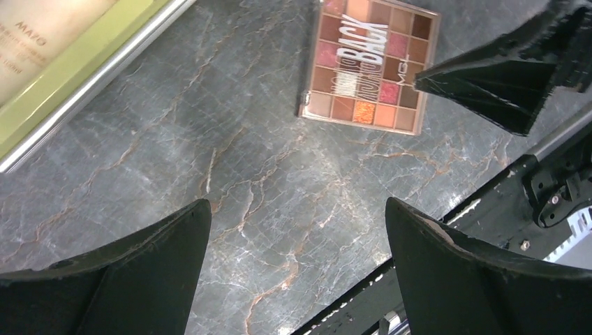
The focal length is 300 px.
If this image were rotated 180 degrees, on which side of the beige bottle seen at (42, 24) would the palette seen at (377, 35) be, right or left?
left

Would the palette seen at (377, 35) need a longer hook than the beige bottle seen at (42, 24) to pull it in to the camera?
yes

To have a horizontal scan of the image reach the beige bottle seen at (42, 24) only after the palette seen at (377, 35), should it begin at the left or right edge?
right

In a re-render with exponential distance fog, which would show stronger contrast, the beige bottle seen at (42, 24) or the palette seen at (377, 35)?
the beige bottle

